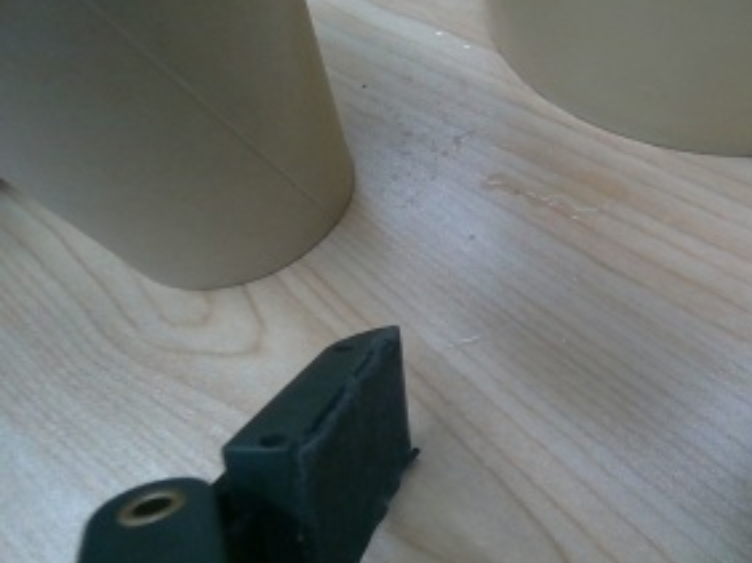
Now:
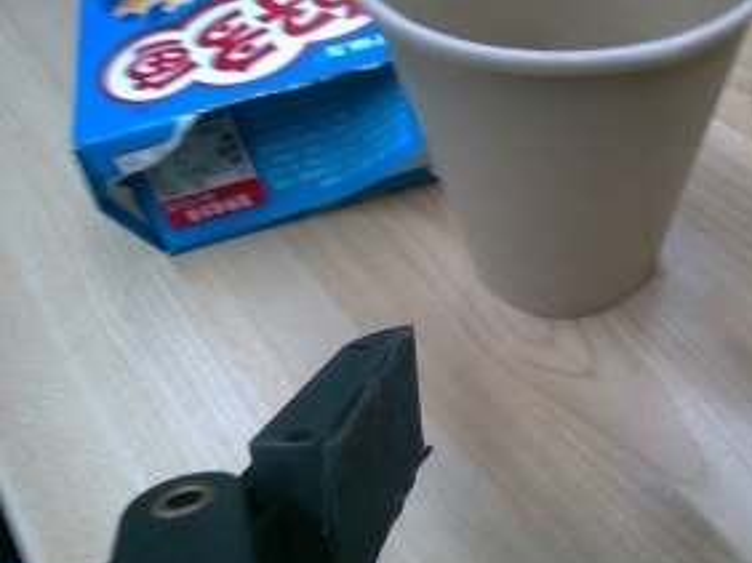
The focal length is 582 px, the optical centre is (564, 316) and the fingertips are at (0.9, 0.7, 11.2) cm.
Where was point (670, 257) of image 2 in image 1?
[368, 192]
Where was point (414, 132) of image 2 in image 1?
out of view
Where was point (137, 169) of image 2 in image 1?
out of view
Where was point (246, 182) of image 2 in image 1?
out of view
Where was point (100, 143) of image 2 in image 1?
out of view
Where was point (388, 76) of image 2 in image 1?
out of view
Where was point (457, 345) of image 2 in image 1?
[80, 342]
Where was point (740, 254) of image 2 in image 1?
[454, 176]
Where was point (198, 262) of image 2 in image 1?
out of view
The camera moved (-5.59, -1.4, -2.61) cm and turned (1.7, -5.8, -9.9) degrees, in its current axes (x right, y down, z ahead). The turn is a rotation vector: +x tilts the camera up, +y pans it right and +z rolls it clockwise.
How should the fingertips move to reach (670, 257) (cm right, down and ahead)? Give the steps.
In image 1: (368, 192)
Lens distortion: small
With the camera's turn undone = (368, 192) rotated by (-1.7, 5.8, 9.9) degrees = (454, 187)
Disparity in x = 454 - 670 = -216 px
Pixels from centre = 454 - 564 = -110 px
Depth = (focal length * move right - pixels from centre * move ahead) / disparity = (582 * (-5.59) - (-110) * (-2.61)) / (-216) = (-3253.38 - 287.1) / (-216) = -3540.48 / (-216) = 16.4 cm
Right of the camera = (x - centre x) * depth / focal length = (670 - 564) * 16.4 / 582 = 3.0 cm
Down from the camera = (y - centre y) * depth / focal length = (257 - 316) * 16.4 / 582 = -1.7 cm
From the fingertips = (right, down, depth) - fingertips = (3.0, -1.7, 16.4) - (0.9, 0.7, 11.2) = (2.1, -2.4, 5.2) cm
If I closed now, would that point be between the fingertips? no
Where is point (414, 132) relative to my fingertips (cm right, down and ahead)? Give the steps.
In image 1: out of view, so can't triangulate
Depth ~ 15.0 cm
Right of the camera = (x - centre x) * depth / focal length = (414 - 564) * 15.0 / 582 = -3.9 cm
Down from the camera = (y - centre y) * depth / focal length = (132 - 316) * 15.0 / 582 = -4.7 cm
From the fingertips = (right, down, depth) - fingertips = (-3.9, -4.7, 15.0) - (0.9, 0.7, 11.2) = (-4.8, -5.4, 3.8) cm
If I closed now, would that point be between the fingertips? no
